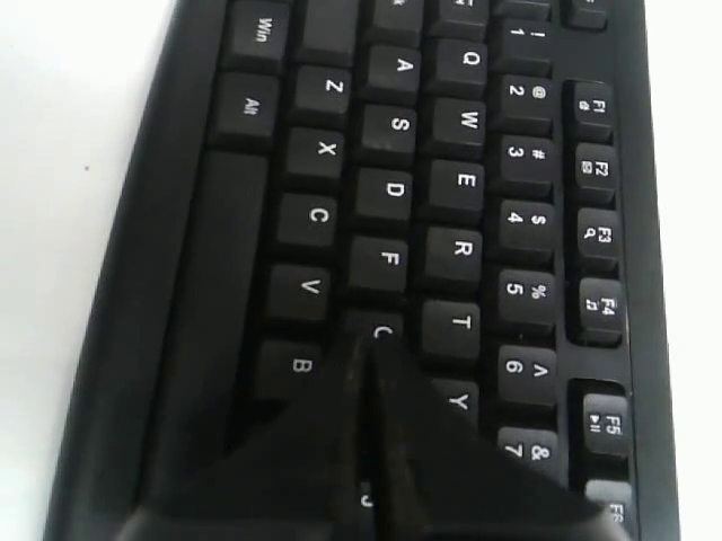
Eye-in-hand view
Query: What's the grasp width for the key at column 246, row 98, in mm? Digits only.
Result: 17
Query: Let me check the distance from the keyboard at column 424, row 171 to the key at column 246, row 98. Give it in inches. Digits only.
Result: 2
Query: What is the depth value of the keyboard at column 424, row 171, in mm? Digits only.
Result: 148
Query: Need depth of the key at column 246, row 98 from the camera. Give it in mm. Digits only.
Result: 149
